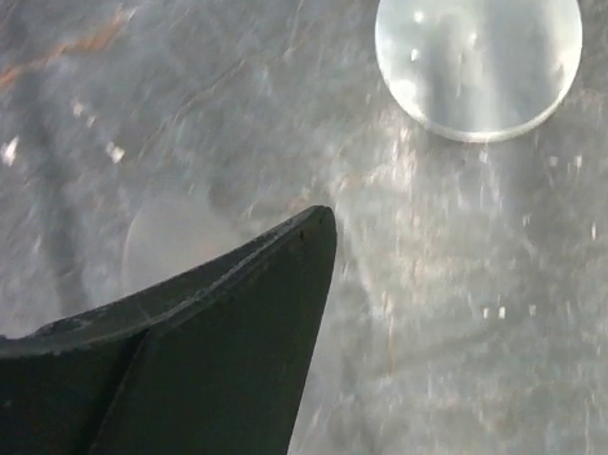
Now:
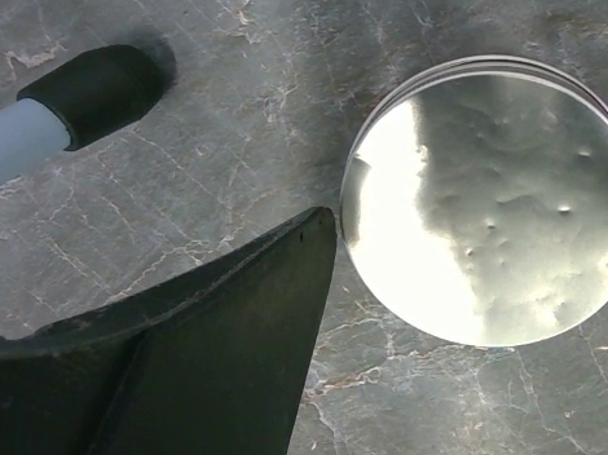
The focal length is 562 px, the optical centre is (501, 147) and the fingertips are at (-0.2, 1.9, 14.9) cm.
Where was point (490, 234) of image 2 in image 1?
[475, 45]
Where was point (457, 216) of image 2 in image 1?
[453, 30]
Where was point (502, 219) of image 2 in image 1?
[484, 34]
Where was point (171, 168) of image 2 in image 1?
out of view
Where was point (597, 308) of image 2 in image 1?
[547, 110]
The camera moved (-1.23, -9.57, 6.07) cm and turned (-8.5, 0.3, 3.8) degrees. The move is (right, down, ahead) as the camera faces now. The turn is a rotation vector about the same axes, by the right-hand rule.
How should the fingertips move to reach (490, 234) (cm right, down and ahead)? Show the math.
Match in image 1: (475, 45)
Lens distortion: small
Corrected for the turn = (475, 45) rotated by (8.5, -0.3, -3.8) degrees = (461, -42)
Disparity in y = -42 - 234 = -276 px
Pixels from centre = -42 - 147 = -189 px
Depth = (focal length * move down - pixels from centre * move ahead) / disparity = (562 * (-9.57) - (-189) * 6.07) / (-276) = (-5378.34 - (-1147.23)) / (-276) = -4231.11 / (-276) = 15.3 cm
Right of the camera = (x - centre x) * depth / focal length = (490 - 501) * 15.3 / 562 = -0.3 cm
Down from the camera = (y - centre y) * depth / focal length = (234 - 147) * 15.3 / 562 = 2.4 cm
Offset = (right, down, depth) - fingertips = (-0.3, 2.4, 15.3) - (-0.2, 1.9, 14.9) = (-0.1, 0.5, 0.4) cm
Between the fingers? yes
